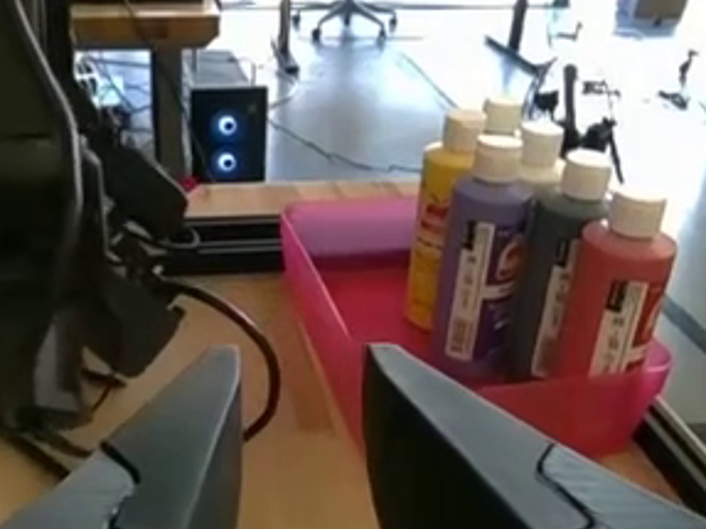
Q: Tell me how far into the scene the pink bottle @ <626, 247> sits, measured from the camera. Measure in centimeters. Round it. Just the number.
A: 43
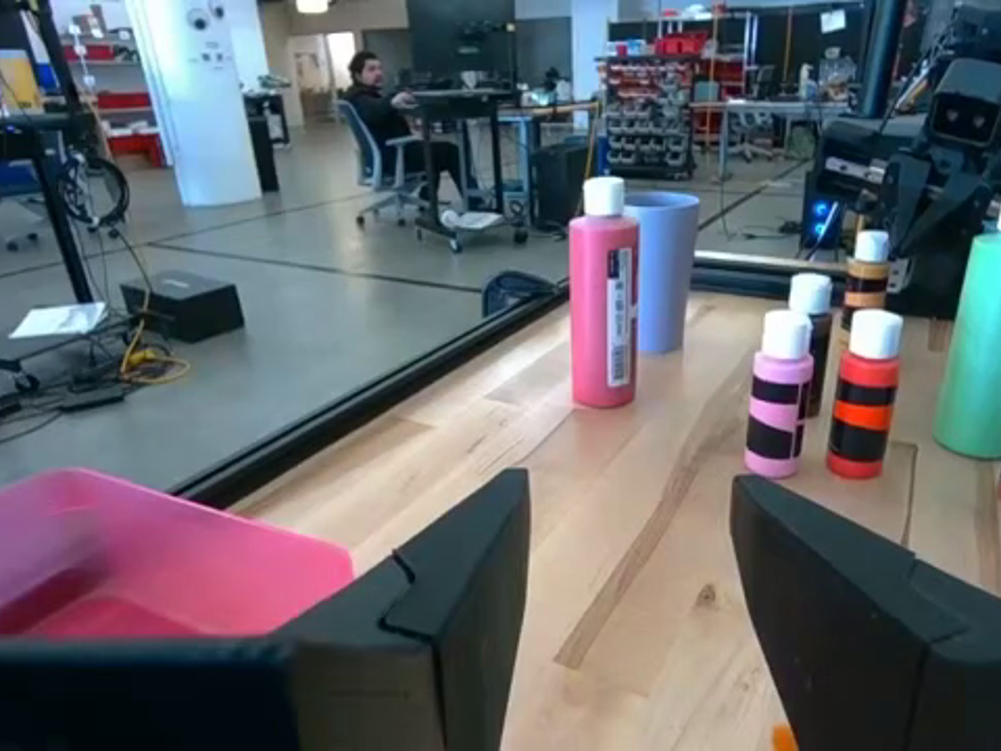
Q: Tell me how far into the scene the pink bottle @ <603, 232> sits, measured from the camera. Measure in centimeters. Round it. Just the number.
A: 45
